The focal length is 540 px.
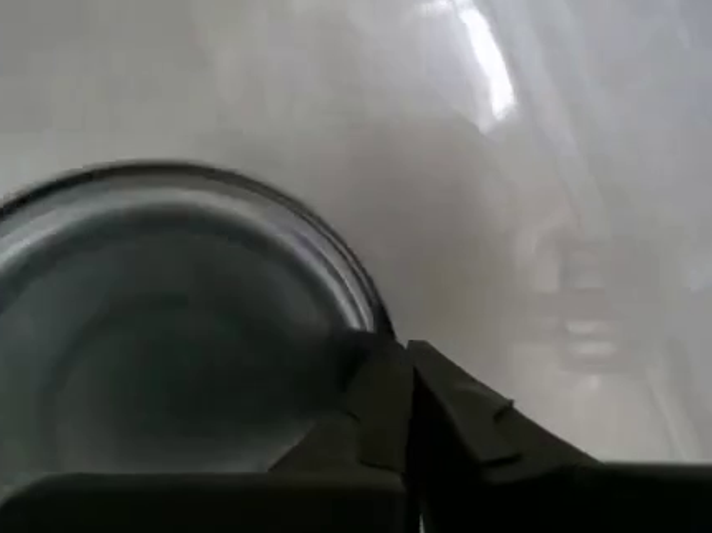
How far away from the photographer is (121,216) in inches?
5.00

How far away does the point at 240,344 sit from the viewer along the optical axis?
130 millimetres

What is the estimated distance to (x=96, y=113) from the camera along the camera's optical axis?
0.424ft

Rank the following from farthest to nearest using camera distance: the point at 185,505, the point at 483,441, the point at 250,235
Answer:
1. the point at 250,235
2. the point at 483,441
3. the point at 185,505

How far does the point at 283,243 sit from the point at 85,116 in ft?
0.190

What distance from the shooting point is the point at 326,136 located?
0.128 meters

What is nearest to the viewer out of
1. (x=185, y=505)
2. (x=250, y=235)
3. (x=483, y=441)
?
(x=185, y=505)

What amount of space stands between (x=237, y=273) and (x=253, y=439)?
0.136 ft

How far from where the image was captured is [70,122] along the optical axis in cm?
13.0

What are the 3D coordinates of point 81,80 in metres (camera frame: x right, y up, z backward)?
(-0.067, 0.045, -0.129)

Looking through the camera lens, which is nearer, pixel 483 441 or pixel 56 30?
pixel 483 441

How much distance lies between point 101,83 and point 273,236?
5.6 centimetres

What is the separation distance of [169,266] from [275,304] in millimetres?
27

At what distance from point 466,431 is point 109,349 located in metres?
0.099

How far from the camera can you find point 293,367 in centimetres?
13.0

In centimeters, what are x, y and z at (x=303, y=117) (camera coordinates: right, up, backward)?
(-1.3, 3.6, -12.8)

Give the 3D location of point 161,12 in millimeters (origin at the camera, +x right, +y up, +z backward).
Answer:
(-47, 61, -127)

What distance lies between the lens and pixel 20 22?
5.07 inches

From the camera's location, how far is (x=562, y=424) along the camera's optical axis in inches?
5.20

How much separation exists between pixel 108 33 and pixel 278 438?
10.6cm

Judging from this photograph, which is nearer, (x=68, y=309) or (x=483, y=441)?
(x=483, y=441)

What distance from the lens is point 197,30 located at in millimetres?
127
